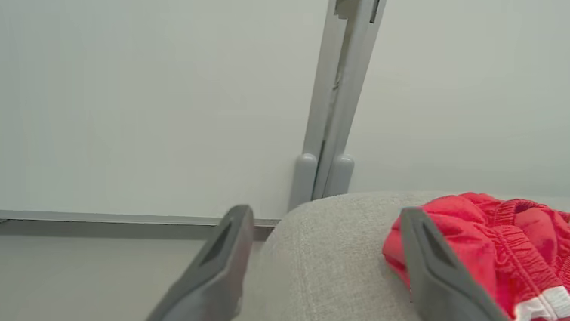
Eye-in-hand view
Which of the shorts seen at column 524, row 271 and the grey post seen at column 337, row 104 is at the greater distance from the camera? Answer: The grey post.
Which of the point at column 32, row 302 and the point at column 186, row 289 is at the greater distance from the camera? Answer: The point at column 32, row 302.
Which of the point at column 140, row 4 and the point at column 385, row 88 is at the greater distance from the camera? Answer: The point at column 385, row 88.
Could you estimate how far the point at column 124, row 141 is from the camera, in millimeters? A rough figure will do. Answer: 613 mm.
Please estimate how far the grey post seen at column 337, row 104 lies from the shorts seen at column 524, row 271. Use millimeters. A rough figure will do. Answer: 434 mm.
